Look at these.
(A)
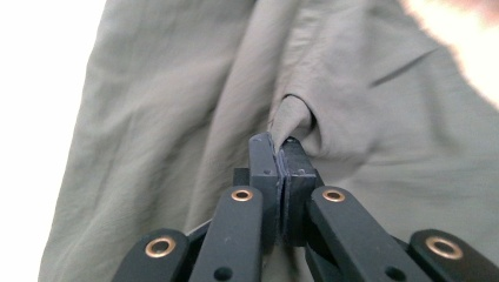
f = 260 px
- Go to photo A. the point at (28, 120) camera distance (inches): 7
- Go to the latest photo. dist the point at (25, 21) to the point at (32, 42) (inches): 1
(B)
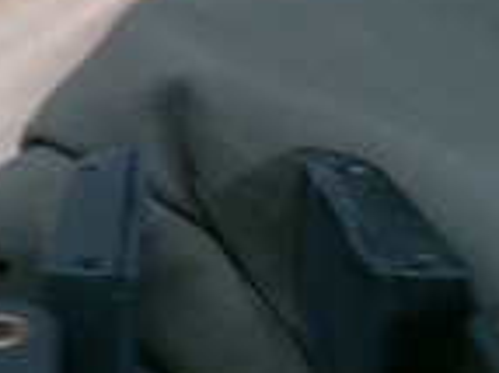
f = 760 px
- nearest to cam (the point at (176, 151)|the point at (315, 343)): point at (315, 343)
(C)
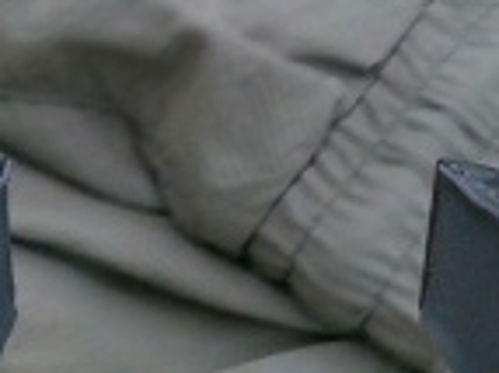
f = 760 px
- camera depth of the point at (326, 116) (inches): 8
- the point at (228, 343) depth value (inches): 7
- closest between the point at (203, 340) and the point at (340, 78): point at (203, 340)
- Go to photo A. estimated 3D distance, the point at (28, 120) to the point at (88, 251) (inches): 4
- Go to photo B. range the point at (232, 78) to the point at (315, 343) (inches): 2
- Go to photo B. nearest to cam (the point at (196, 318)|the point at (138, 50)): point at (196, 318)
